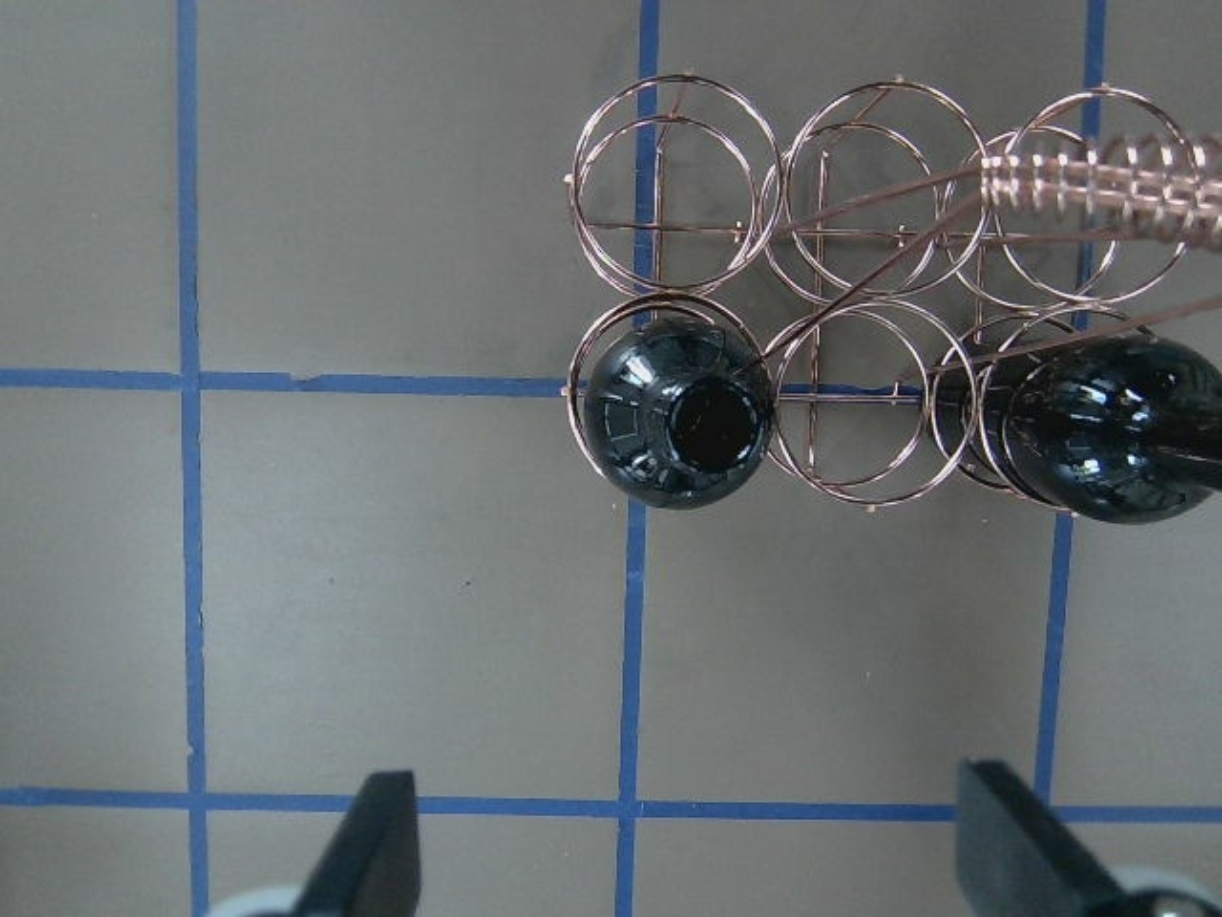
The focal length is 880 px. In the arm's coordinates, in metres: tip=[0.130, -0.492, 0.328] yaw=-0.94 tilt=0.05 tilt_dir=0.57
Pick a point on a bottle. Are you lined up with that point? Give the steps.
Bottle: pixel (680, 390)
Spot straight below the gripper: (638, 537)
Error right in the picture ≈ 0.006 m
Error up in the picture ≈ 0.073 m
Picture right, in the arm's axes = (cos(yaw), sin(yaw)) = (cos(-0.94), sin(-0.94)) = (0.590, -0.808)
Picture up, in the arm's axes = (-sin(yaw), cos(yaw)) = (0.808, 0.590)
Move = error right * picture right + error up * picture up = 0.006 * (0.590, -0.808) + 0.073 * (0.808, 0.590) = (0.063, 0.038) m
Target = tip + move = (0.130, -0.492) + (0.063, 0.038) = (0.193, -0.454) m
Distance to move = sqrt(0.063^2 + 0.038^2) = 0.074 m
Lined up (within 0.02 m)? 0.074 >= 0.02, so no
